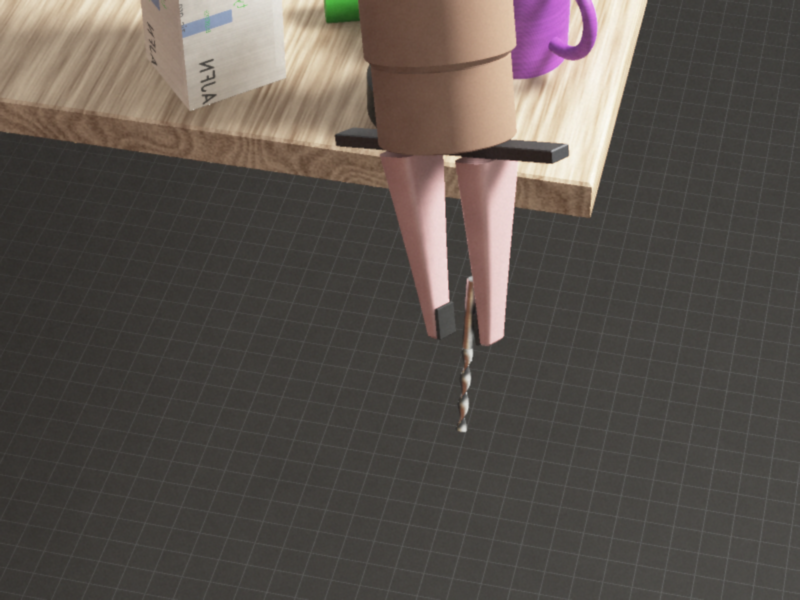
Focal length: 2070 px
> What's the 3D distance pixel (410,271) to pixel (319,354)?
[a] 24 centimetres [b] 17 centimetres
b
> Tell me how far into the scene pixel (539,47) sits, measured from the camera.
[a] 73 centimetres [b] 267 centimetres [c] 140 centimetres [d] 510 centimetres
c
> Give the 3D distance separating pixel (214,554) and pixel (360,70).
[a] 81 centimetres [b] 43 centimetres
a
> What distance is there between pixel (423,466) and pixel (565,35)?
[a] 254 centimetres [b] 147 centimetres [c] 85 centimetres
c
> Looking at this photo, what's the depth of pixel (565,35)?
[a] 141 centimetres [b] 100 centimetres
a
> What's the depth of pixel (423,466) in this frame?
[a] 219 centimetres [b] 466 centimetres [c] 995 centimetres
a
